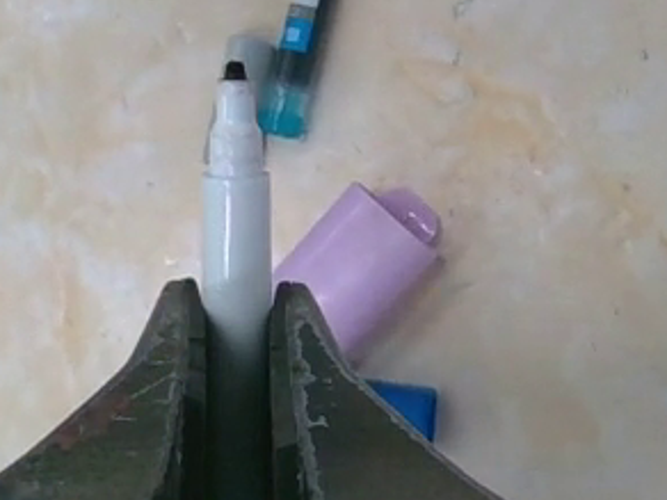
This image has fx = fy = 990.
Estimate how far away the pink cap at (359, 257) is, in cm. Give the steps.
Actual span: about 2.4 cm
Opposite edges: (317, 221), (404, 295)
Span in pixels = sqrt((404 - 317)^2 + (295 - 221)^2) = 114 px
Depth = focal length * actual span / span in pixels = 990 * 2.4 / 114 = 20.8 cm
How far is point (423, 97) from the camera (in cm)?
22.3
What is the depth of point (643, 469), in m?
0.202
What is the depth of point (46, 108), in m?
0.250
